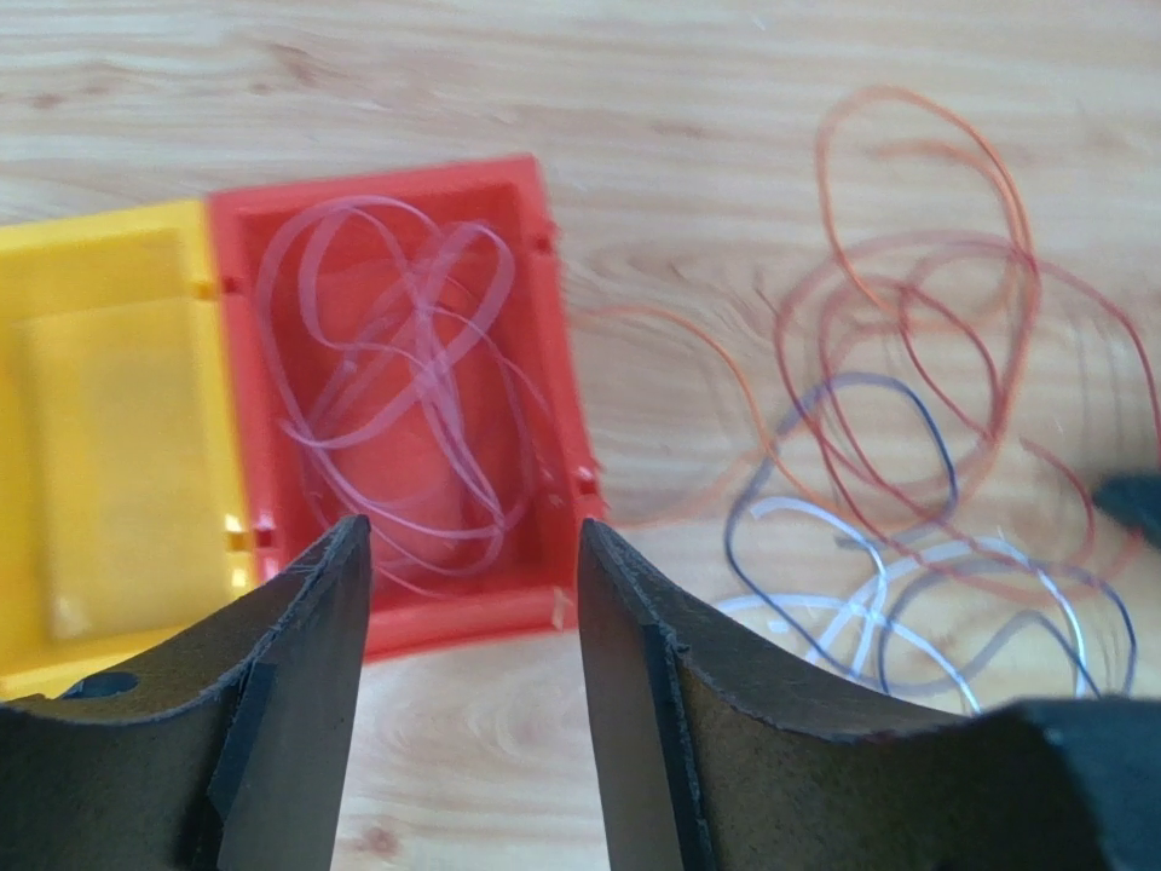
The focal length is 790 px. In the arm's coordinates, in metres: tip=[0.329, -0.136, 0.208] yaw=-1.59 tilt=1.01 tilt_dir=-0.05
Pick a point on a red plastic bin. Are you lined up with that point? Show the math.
Red plastic bin: at (501, 603)
Going straight down, the gripper lands at: (451, 547)
Error right in the picture ≈ 0.019 m
Error up in the picture ≈ -0.021 m
Picture right, in the arm's axes = (cos(yaw), sin(yaw)) = (cos(-1.59), sin(-1.59)) = (-0.019, -1.000)
Picture up, in the arm's axes = (-sin(yaw), cos(yaw)) = (1.000, -0.019)
Move = error right · picture right + error up · picture up = 0.019 · (-0.019, -1.000) + (-0.021) · (1.000, -0.019) = (-0.021, -0.019) m
Goal = tip + move = (0.329, -0.136) + (-0.021, -0.019) = (0.308, -0.155) m
Length of the move = √((-0.021)² + (-0.019)²) = 0.028 m
Lined up (within 0.02 m)? 0.028 ≥ 0.02, so no
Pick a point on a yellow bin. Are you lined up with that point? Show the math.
Yellow bin: at (65, 546)
Going straight down, the gripper lands at: (451, 547)
Error right in the picture ≈ -0.166 m
Error up in the picture ≈ -0.002 m
Picture right, in the arm's axes = (cos(yaw), sin(yaw)) = (cos(-1.59), sin(-1.59)) = (-0.019, -1.000)
Picture up, in the arm's axes = (-sin(yaw), cos(yaw)) = (1.000, -0.019)
Move = error right · picture right + error up · picture up = -0.166 · (-0.019, -1.000) + (-0.002) · (1.000, -0.019) = (0.001, 0.166) m
Goal = tip + move = (0.329, -0.136) + (0.001, 0.166) = (0.330, 0.030) m
Length of the move = √(0.001² + 0.166²) = 0.166 m
Lined up (within 0.02 m)? 0.166 ≥ 0.02, so no
